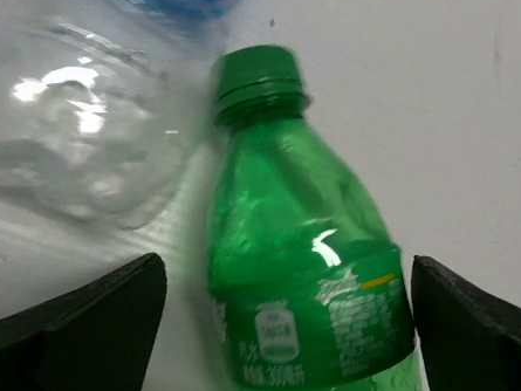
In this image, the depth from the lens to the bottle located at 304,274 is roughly 11.2 centimeters.
